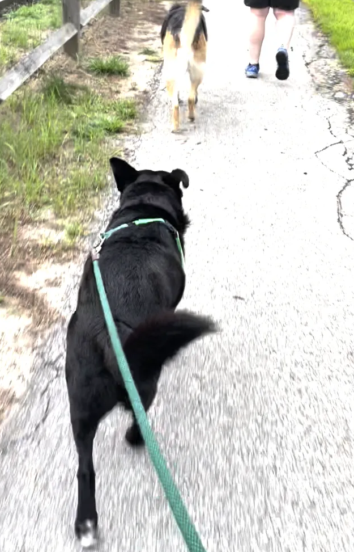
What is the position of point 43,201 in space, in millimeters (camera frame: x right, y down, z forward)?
(-941, -522, 4278)

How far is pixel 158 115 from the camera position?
621 centimetres

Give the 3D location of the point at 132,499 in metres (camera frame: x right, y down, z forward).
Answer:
(-0.16, 0.81, 2.21)

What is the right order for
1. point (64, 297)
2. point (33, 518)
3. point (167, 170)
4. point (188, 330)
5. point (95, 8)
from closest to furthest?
1. point (188, 330)
2. point (33, 518)
3. point (64, 297)
4. point (167, 170)
5. point (95, 8)

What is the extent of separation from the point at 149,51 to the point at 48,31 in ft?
4.65

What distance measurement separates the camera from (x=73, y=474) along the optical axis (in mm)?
2272

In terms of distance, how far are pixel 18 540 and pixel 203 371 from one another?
3.86 ft

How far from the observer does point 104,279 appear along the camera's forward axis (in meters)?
2.16

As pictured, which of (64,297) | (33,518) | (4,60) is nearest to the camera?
(33,518)

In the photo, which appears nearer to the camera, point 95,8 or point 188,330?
point 188,330

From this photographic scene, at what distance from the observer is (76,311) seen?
223 centimetres

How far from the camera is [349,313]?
3.37 meters

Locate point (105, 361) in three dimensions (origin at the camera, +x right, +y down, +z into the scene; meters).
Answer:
(-0.23, 0.27, 1.94)

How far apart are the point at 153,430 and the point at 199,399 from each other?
0.28 meters

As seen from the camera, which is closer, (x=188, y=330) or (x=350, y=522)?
(x=188, y=330)

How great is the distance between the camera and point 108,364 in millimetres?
1928

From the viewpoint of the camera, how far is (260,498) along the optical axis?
7.33 feet

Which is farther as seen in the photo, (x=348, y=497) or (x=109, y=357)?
(x=348, y=497)

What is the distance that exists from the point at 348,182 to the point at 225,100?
229 centimetres

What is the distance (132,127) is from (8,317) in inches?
124

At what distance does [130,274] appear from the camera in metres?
2.16

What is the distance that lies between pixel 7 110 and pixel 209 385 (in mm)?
3638

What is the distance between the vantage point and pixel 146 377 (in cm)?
194
